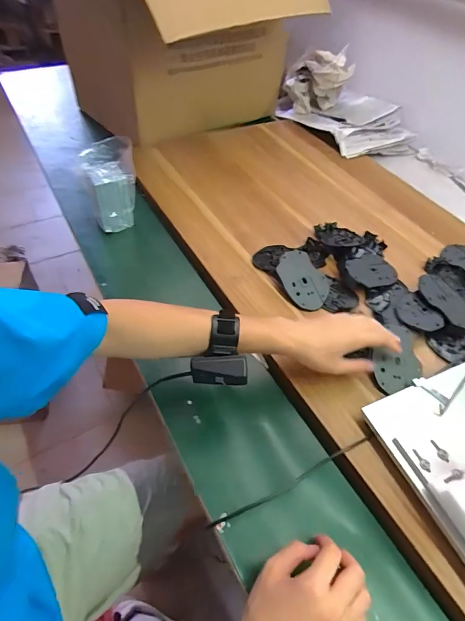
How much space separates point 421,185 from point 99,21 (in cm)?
96.7

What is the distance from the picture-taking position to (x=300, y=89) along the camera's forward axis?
3.631 feet

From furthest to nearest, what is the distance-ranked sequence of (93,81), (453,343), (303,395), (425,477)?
(93,81) > (453,343) > (303,395) > (425,477)

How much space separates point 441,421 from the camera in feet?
1.601

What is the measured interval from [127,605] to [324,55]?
1.509 metres

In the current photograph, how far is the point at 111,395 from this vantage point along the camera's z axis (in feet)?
4.221

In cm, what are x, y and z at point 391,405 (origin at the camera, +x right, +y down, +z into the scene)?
(21.4, 12.7, 50.1)

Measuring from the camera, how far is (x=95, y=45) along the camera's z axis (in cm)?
109.2

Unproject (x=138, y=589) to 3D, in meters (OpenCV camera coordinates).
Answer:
(-0.229, 0.680, 0.906)

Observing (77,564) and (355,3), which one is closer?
(77,564)

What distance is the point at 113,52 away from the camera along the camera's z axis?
1075mm

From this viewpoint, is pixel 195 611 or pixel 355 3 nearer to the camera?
pixel 195 611

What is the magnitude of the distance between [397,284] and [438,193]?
20.61 inches

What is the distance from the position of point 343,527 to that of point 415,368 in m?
0.243

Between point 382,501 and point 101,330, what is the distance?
15.63 inches

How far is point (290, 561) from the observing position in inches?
15.28

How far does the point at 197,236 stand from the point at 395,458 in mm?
511

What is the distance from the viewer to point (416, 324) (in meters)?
0.611

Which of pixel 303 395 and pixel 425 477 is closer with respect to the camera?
pixel 425 477

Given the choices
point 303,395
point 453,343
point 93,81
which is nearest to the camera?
point 303,395

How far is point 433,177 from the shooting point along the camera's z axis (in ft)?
3.467

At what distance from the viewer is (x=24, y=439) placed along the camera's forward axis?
4.059 ft

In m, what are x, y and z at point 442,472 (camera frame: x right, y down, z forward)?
(0.246, 0.189, 0.435)
